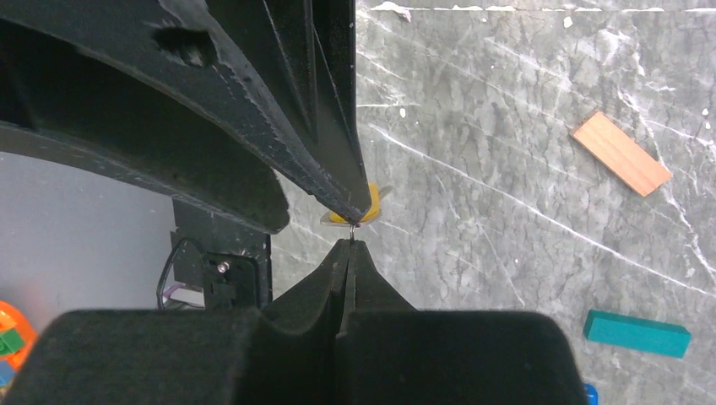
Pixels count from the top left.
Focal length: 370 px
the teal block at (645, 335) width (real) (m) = 0.03
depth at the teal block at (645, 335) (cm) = 32
